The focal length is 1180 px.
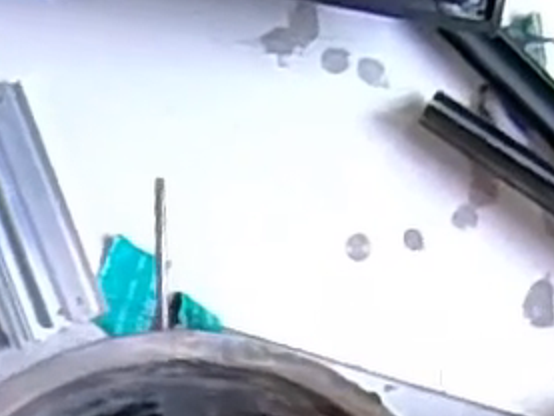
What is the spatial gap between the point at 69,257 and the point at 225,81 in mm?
161

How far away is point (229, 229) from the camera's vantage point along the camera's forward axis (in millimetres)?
793

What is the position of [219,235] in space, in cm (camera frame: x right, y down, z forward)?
(-3.9, 1.8, 79.2)

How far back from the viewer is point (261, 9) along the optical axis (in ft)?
2.633

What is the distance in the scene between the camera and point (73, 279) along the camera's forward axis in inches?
29.31

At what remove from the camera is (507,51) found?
81.0 cm

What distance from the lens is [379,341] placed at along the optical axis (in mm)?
788

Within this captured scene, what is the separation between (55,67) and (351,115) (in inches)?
7.90

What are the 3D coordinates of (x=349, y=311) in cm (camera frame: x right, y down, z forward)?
(4.7, 6.8, 78.6)

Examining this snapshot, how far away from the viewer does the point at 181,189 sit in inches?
31.26

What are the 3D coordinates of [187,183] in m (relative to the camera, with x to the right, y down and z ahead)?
(-0.061, -0.017, 0.794)

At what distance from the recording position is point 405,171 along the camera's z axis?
79.8 centimetres

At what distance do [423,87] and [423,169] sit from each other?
0.055 m

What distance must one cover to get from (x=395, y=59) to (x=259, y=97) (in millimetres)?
95

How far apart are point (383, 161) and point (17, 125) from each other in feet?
0.797

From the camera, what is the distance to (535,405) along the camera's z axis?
31.15 inches

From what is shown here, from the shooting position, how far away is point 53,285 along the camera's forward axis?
74.0 cm

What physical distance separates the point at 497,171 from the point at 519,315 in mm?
97
